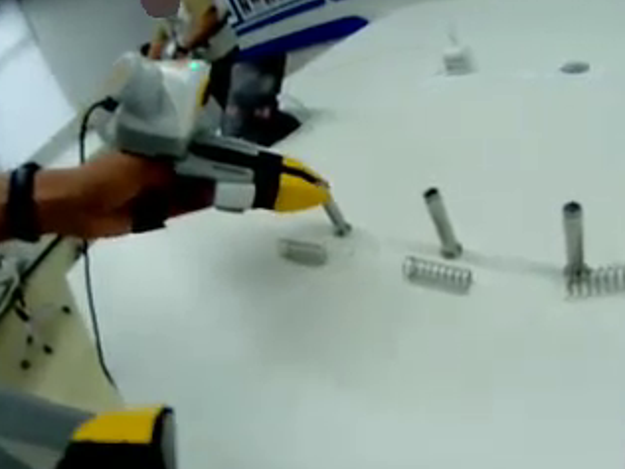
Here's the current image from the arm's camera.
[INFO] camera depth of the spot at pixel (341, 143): 53 cm
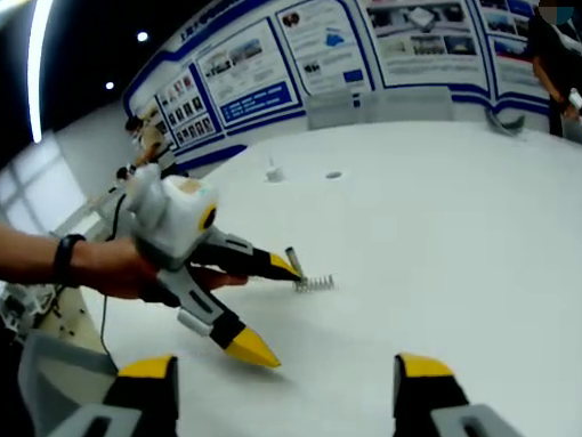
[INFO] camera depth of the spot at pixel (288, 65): 205 cm
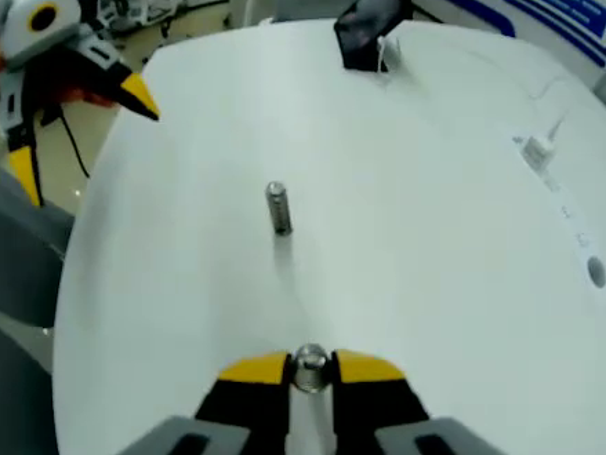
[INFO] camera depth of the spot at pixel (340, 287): 22 cm
